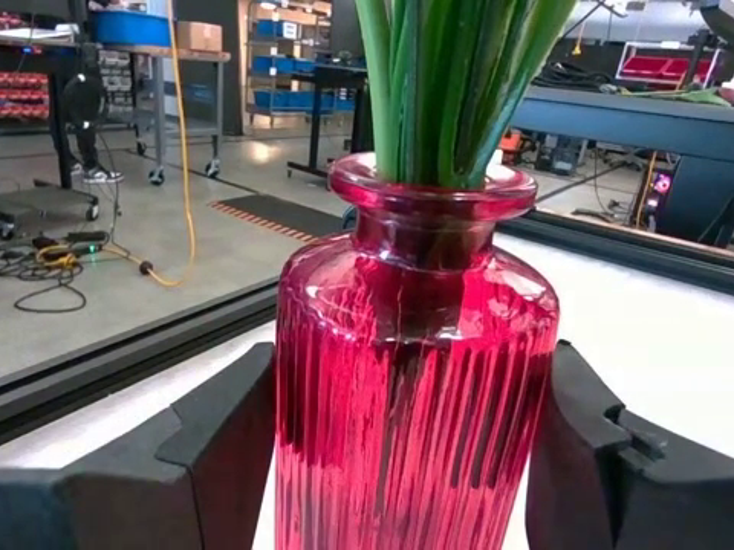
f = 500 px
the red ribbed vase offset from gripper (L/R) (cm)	0.4 right
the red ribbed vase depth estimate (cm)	8.4
